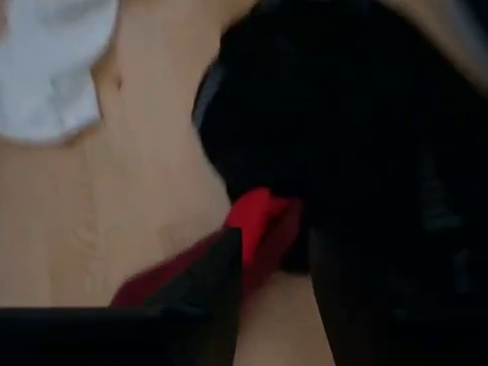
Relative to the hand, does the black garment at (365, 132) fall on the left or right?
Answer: right
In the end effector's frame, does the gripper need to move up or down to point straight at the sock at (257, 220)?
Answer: down
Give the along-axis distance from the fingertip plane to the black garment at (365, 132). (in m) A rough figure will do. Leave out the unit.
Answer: 0.13
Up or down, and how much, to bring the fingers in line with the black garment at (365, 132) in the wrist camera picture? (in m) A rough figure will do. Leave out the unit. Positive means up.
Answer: +0.01
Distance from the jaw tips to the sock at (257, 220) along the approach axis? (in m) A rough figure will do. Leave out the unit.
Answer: 0.07
